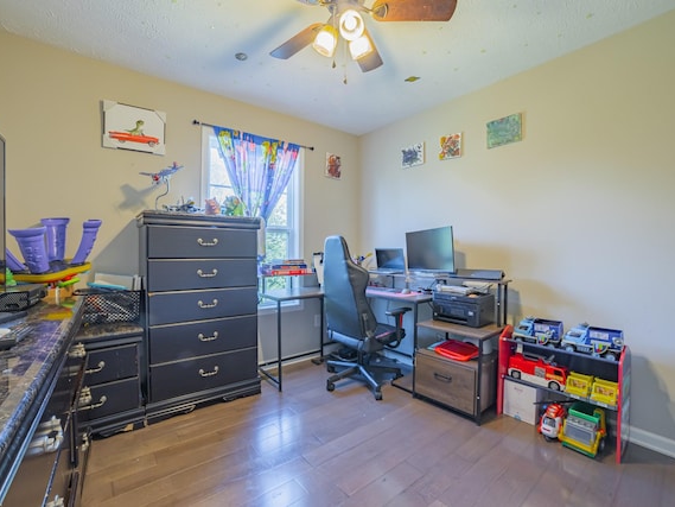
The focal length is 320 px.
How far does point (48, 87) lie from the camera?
210cm

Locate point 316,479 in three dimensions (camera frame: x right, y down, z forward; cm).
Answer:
(-11, 115, 163)

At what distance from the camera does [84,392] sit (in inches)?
61.4

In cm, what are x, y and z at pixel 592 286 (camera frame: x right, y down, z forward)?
(171, 22, 219)

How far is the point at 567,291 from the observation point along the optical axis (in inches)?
90.4

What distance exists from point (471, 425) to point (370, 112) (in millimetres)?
2825

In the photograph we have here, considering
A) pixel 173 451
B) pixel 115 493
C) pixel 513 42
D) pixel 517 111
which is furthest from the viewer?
pixel 517 111

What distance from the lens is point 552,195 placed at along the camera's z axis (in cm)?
237

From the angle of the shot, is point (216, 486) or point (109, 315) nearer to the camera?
point (216, 486)

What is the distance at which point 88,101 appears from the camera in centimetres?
224

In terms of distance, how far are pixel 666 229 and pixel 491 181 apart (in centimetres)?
110

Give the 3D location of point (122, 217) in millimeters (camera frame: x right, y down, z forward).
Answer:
(-1635, -271, 2376)

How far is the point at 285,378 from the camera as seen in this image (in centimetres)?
286

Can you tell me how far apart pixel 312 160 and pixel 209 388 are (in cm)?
239

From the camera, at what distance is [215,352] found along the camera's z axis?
2.32 m

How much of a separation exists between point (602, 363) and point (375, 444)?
1.58 m

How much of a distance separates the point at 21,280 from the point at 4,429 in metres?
1.68

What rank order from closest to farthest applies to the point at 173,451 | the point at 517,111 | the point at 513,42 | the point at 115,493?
the point at 115,493 → the point at 173,451 → the point at 513,42 → the point at 517,111

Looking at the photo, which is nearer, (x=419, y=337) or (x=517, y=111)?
(x=517, y=111)

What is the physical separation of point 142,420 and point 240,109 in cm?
261

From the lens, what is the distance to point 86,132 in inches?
87.9

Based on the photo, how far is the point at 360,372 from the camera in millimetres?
2818
